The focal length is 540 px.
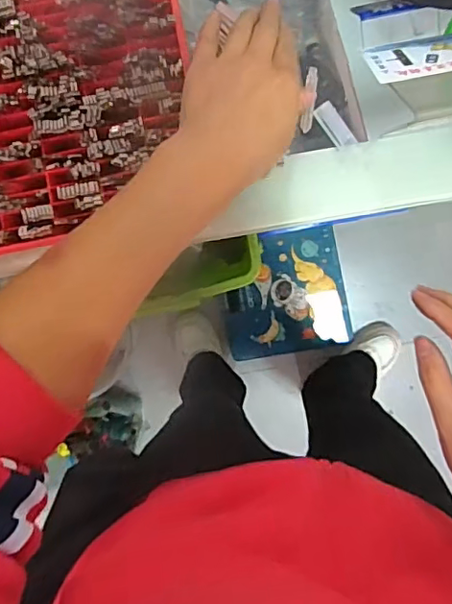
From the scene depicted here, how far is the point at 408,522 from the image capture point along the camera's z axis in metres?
0.389

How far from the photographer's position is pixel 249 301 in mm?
1254

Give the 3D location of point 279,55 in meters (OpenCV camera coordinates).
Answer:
(0.036, -0.165, 0.333)

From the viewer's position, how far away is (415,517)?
40.3 centimetres

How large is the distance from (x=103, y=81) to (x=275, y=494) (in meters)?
0.299

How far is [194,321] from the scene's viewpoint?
1243 millimetres

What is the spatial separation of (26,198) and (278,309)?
3.075 feet

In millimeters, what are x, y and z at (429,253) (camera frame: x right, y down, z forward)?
(477, -126, 1282)

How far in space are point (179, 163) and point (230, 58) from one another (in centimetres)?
9.3

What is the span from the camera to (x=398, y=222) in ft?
4.163

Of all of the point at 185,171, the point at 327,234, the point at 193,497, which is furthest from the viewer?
the point at 327,234

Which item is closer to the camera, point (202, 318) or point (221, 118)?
point (221, 118)

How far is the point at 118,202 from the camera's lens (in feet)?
0.903

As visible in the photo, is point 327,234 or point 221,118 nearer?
point 221,118

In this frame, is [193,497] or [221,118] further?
[193,497]

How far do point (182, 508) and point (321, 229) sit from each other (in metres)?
0.903

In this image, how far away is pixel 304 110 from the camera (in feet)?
1.238

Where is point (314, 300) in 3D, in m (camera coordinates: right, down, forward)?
(0.198, -0.018, 1.250)

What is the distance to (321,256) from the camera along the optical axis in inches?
48.40

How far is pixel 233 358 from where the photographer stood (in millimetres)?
1268

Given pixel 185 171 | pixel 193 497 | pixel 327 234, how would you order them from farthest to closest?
pixel 327 234 → pixel 193 497 → pixel 185 171

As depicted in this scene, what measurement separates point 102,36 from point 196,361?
0.921m

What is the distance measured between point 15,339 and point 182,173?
0.115 m
